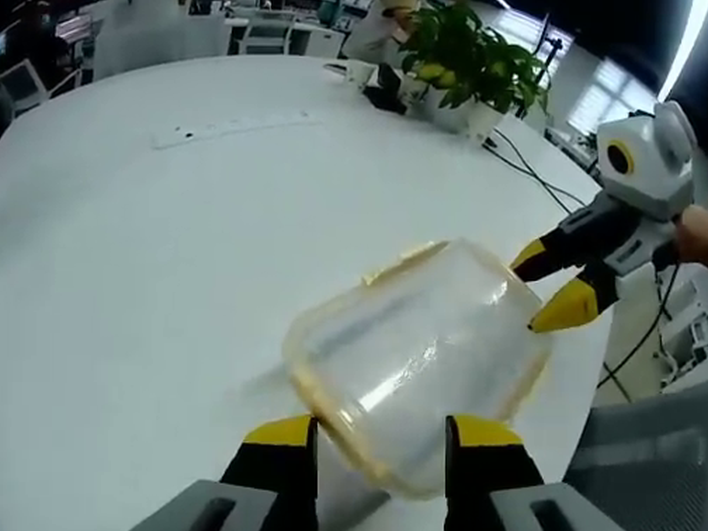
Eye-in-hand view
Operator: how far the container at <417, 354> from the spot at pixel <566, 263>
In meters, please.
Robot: That's roughly 0.156 meters.
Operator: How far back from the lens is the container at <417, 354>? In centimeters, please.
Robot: Maybe 15.3 centimeters.
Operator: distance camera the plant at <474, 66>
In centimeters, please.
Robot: That's 50.1 centimeters.
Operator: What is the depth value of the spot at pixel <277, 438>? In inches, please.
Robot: Depth: 3.4 inches.
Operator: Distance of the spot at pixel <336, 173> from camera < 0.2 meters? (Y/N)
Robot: N
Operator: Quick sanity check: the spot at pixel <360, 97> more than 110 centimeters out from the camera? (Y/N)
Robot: N
